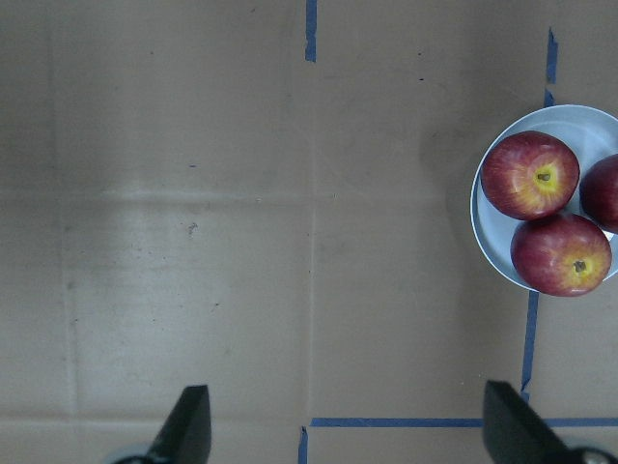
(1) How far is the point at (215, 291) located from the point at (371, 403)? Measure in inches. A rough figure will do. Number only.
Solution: 8
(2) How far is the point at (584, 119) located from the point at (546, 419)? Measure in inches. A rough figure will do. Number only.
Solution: 13
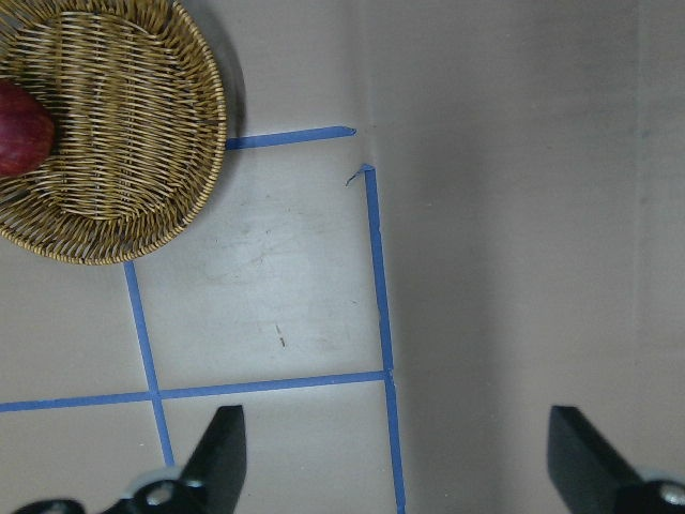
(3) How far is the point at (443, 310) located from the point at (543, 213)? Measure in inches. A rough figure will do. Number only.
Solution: 5
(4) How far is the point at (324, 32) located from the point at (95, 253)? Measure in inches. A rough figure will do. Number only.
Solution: 11
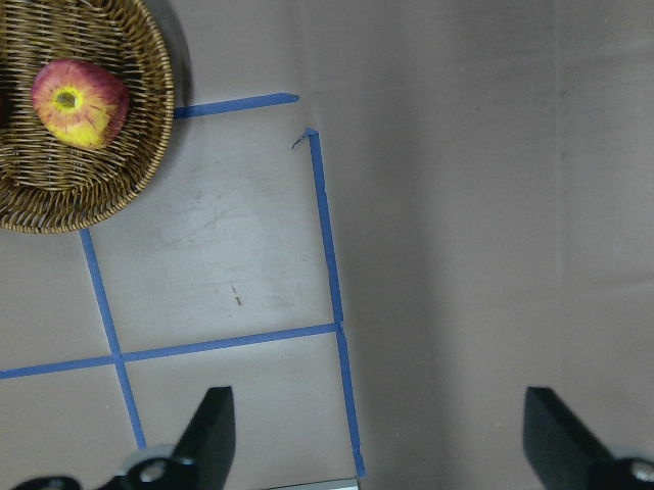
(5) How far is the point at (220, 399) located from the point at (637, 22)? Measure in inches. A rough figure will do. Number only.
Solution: 20
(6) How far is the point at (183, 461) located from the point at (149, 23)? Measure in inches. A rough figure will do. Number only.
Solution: 15
